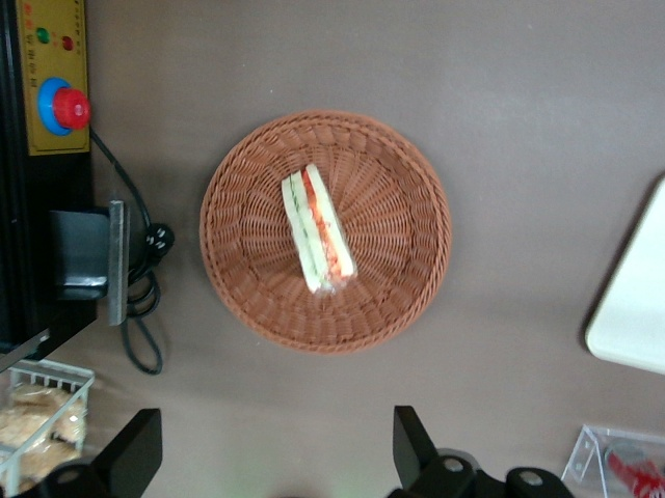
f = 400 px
Input: What is the distance between the camera and the single sandwich located at (x=317, y=225)? Tell me briefly.
Output: Close to 0.424m.
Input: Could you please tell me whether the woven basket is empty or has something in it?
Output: The woven basket has something in it.
Input: How far away from the viewer does the surface at (x=459, y=62) sit? Tell me briefly.
Output: 0.457m.
Input: What is the direct line distance between the surface at (x=259, y=55) and the single sandwich located at (x=317, y=225)? Tell me briefly.
Output: It's about 0.213m.
Input: camera to the surface at (x=422, y=327) distance pls
Tell me briefly.
Output: I'd estimate 0.552m.
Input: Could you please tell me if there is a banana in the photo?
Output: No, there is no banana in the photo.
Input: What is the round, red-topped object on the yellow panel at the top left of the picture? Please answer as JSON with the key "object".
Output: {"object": "push button"}
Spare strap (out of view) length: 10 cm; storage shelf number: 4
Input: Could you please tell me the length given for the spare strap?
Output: The spare strap's length is given as 10 cm.
